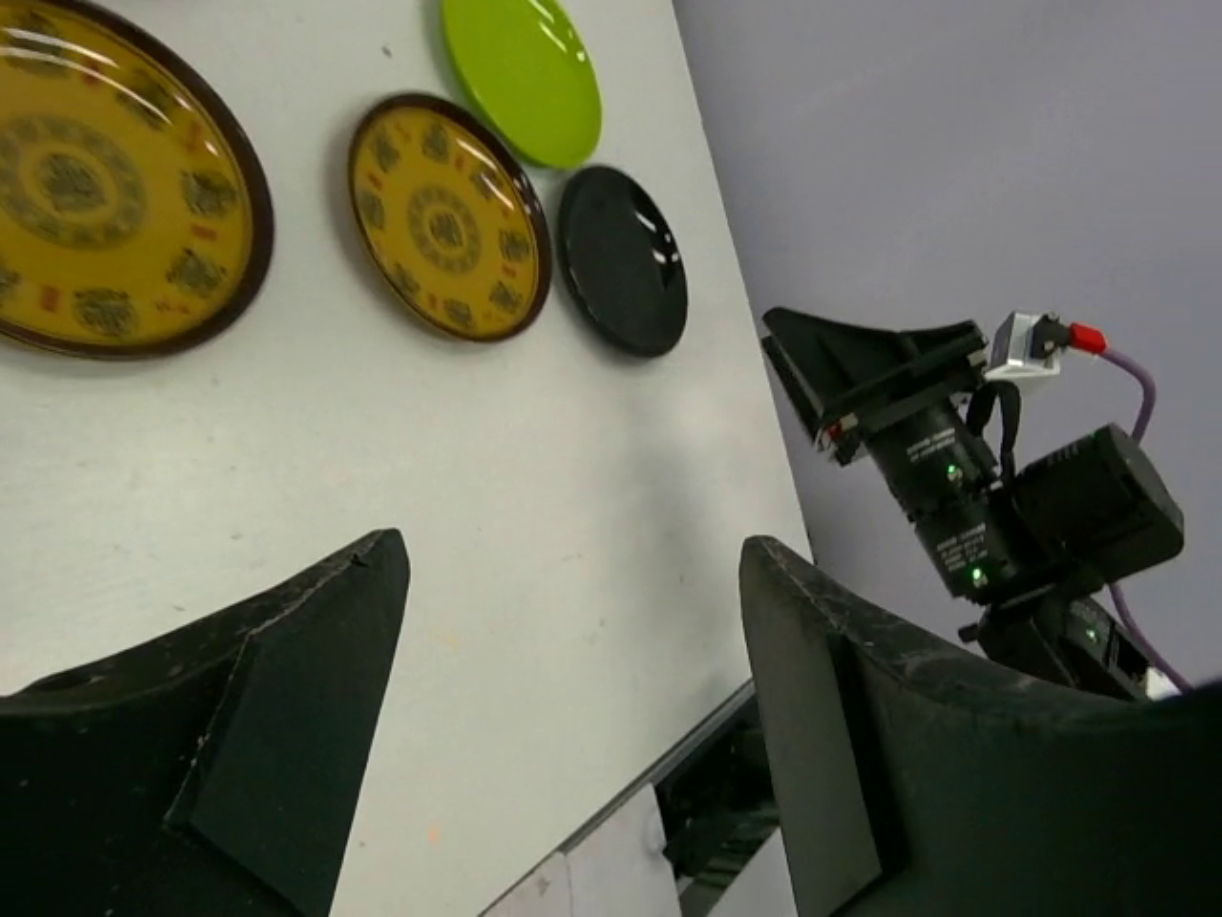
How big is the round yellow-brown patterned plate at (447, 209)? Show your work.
Physical size ≈ 14.7 cm
Edge pixels: (384, 102), (515, 333)
Size in the image = √((515 - 384)² + (333 - 102)²) = 266 px
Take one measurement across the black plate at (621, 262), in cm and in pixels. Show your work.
Physical size ≈ 14.6 cm
Edge pixels: (584, 171), (658, 356)
Size in the image = √((658 - 584)² + (356 - 171)²) = 199 px
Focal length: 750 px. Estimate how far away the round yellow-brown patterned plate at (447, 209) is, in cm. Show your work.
Distance from the camera = focal length · physical size / size in the image = 750 · 14.7 / 266 = 41.4 cm
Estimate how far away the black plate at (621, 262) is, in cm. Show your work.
Distance from the camera = focal length · physical size / size in the image = 750 · 14.6 / 199 = 55.0 cm
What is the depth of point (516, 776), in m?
0.424
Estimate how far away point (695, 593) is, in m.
0.590
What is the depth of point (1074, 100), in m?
0.607
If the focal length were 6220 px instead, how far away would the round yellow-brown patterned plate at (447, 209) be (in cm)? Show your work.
Distance from the camera = focal length · physical size / size in the image = 6220 · 14.7 / 266 = 343.7 cm
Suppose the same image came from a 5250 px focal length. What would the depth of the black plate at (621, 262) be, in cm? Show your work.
Distance from the camera = focal length · physical size / size in the image = 5250 · 14.6 / 199 = 385.2 cm
